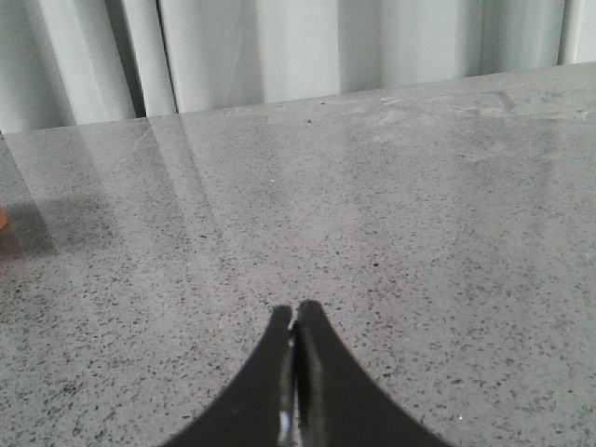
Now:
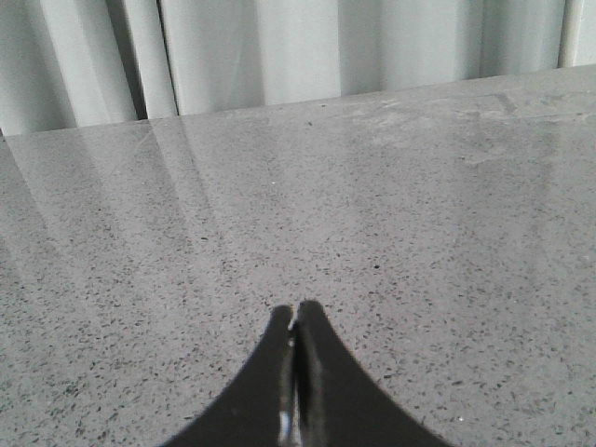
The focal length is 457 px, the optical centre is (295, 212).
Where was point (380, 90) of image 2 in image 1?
[379, 88]
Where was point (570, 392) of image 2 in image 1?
[570, 390]
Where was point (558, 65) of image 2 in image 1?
[558, 62]
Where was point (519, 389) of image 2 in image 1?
[518, 388]
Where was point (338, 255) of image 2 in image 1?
[337, 253]
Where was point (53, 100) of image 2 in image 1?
[52, 97]
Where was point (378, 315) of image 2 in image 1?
[377, 313]
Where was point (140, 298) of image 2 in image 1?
[138, 296]
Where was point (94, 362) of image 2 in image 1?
[92, 361]
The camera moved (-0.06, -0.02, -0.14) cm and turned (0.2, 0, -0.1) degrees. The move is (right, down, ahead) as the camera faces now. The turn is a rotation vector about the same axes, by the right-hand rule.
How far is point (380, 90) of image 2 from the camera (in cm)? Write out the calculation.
Same point in image 1: (379, 88)
Lens distortion: small
Corrected for the turn = (379, 88) rotated by (-0.2, 0, 0.1) degrees = (379, 90)
Shift in x = 379 − 380 = -1 px, too small to triangulate
Estimated depth ≈ 65.3 cm
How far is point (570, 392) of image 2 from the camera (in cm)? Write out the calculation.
Same point in image 1: (570, 390)
Lens distortion: small
Corrected for the turn = (570, 390) rotated by (-0.2, 0, 0.1) degrees = (570, 392)
Shift in x = 570 − 570 = 0 px, too small to triangulate
Estimated depth ≈ 18.1 cm
